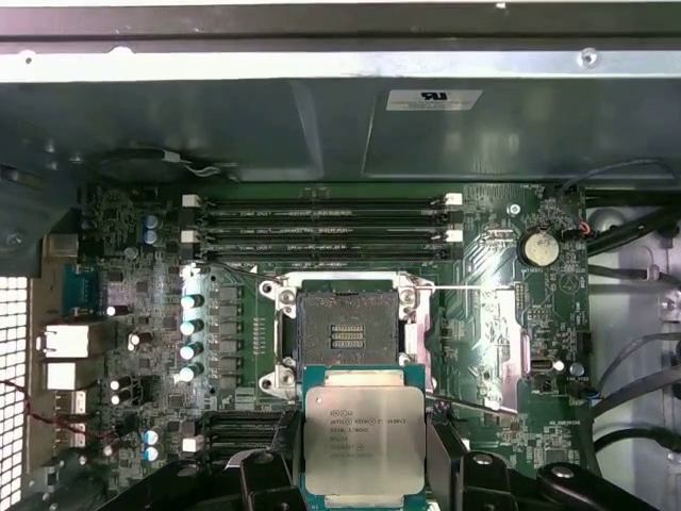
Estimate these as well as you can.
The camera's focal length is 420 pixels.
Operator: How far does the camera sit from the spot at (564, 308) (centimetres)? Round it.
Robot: 25 centimetres
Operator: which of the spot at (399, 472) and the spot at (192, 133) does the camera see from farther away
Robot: The spot at (192, 133)
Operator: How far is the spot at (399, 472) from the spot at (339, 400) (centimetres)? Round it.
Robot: 3 centimetres
